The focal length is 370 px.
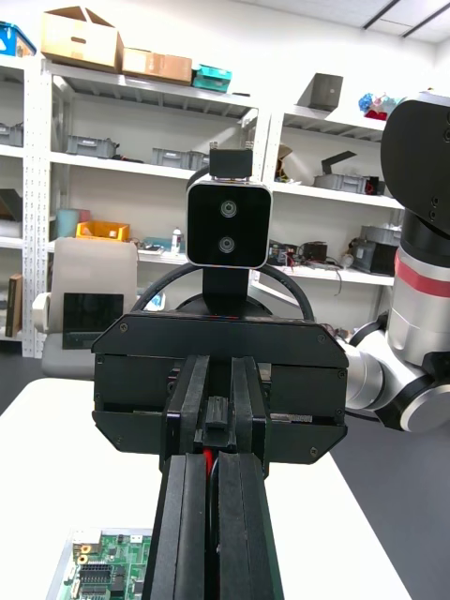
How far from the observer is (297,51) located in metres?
2.65

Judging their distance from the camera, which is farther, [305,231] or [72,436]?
[305,231]

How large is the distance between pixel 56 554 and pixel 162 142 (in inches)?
104.31

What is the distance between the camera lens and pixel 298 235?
309.1cm

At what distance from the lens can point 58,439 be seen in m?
0.74

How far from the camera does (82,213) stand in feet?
8.67

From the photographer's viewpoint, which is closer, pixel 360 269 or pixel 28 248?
pixel 28 248

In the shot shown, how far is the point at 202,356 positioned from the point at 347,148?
10.393 ft

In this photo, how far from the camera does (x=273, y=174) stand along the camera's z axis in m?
2.43

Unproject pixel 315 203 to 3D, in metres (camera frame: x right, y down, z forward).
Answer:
(0.774, -0.786, 3.042)

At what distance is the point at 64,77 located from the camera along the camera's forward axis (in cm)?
213.6

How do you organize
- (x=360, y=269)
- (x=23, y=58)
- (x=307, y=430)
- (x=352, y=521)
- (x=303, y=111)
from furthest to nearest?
(x=360, y=269), (x=303, y=111), (x=23, y=58), (x=352, y=521), (x=307, y=430)

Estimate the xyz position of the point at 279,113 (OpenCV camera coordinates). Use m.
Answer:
(0.366, -1.170, 2.312)

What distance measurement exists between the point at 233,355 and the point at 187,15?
9.982ft

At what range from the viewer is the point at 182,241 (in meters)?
2.78

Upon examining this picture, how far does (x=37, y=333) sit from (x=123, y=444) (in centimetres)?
251.3

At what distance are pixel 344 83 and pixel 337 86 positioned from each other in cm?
56.6

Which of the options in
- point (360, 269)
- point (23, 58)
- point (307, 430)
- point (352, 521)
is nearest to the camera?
point (307, 430)

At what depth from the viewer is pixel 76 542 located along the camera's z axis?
1.217ft

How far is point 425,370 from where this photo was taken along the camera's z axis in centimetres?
37.5

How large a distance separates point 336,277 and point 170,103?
5.642ft

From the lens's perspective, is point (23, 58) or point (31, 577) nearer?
point (31, 577)

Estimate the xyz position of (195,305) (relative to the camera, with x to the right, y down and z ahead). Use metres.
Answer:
(-0.015, 0.004, 0.210)
